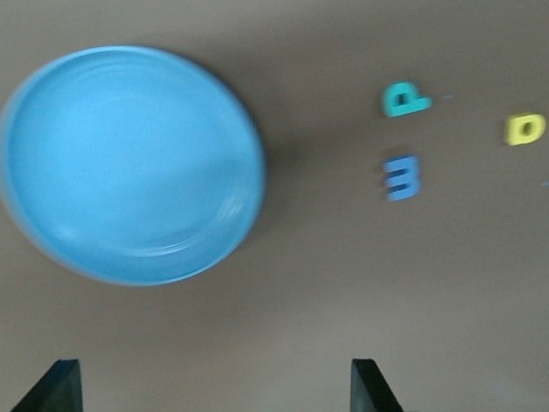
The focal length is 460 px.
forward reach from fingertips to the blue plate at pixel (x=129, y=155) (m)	0.20
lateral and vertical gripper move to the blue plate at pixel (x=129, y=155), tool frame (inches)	3 left / 3 up
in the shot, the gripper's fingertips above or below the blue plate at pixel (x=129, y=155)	below
